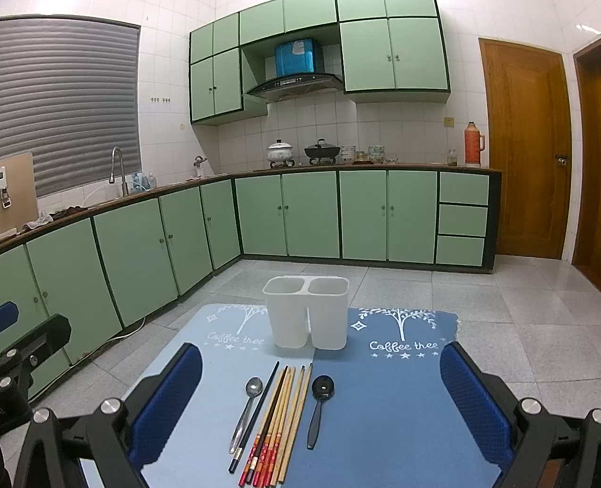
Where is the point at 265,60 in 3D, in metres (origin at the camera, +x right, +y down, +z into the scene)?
(-0.382, -1.872, 2.507)

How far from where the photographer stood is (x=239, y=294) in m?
1.946

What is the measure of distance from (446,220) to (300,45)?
6.208 ft

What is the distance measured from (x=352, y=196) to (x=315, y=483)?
6.472ft

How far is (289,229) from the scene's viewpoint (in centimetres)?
237.5

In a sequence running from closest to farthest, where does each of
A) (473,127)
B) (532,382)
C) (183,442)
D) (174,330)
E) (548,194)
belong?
1. (183,442)
2. (532,382)
3. (174,330)
4. (473,127)
5. (548,194)

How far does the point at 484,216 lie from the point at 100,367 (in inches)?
101.65

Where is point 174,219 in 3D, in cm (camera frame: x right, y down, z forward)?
(-84.6, -17.5, 181.6)

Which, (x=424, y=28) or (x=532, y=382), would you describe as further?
(x=424, y=28)

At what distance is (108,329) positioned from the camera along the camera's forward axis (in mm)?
1332

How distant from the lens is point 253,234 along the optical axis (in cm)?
252.4

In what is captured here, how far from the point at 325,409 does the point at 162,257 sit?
163.6 cm

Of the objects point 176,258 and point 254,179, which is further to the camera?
point 254,179

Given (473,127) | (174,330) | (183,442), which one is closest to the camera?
(183,442)

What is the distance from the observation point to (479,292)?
1603 mm

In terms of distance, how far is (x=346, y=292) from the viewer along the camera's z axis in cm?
47.8

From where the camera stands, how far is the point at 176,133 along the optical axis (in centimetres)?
241.7

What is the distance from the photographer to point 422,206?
6.227 ft

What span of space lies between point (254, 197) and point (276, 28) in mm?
1522

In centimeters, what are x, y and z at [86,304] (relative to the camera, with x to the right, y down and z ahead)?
(-116.4, 29.7, 122.1)

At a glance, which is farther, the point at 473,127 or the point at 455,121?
the point at 455,121

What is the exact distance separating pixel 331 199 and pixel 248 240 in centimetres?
86.0

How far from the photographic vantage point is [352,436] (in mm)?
318
